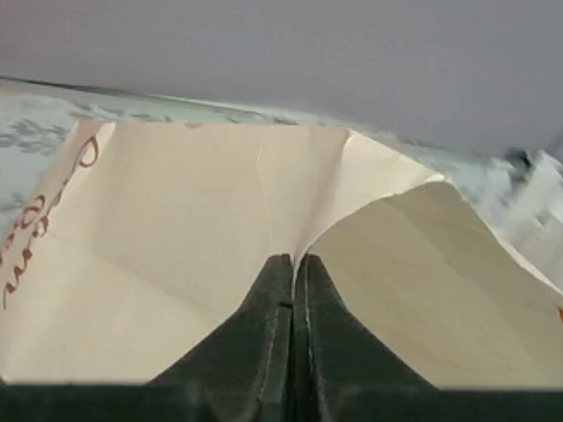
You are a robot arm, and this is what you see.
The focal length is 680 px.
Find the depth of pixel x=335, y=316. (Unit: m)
0.105 meters
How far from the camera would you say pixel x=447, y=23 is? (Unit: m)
0.574 meters
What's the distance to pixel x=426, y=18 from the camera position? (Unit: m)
0.570 meters
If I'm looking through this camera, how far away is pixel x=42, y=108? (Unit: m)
0.639 meters
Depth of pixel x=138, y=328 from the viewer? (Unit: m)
0.195 meters
